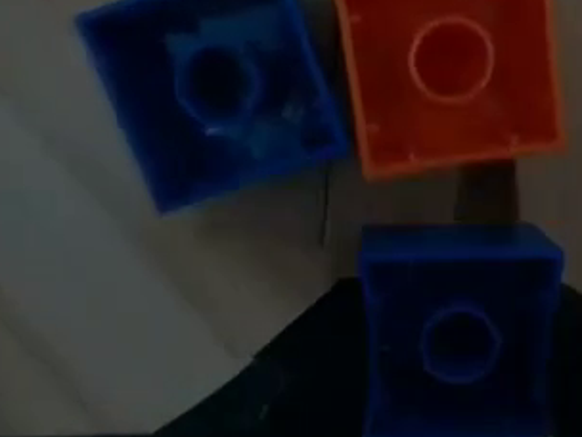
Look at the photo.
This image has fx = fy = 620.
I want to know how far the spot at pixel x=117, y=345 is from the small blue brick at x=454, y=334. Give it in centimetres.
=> 8.7
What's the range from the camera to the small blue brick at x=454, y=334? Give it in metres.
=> 0.099
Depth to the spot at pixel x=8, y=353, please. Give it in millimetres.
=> 158
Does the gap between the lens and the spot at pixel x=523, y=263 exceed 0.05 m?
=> Yes
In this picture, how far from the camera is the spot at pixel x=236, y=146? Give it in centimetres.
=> 11.1
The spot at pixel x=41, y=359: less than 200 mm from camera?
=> Yes
